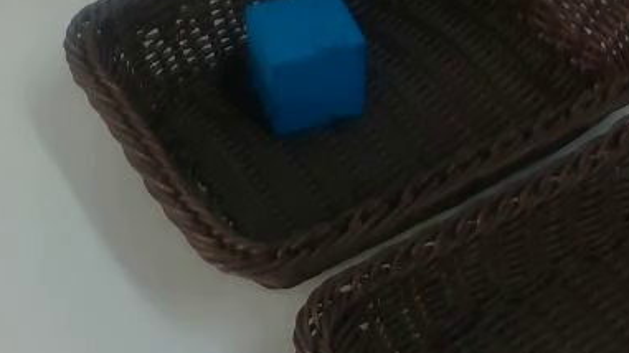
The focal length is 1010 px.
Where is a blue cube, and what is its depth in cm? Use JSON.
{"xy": [304, 35], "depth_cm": 51.0}
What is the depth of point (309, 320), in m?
0.427
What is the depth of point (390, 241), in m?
0.477
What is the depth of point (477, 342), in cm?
47.5
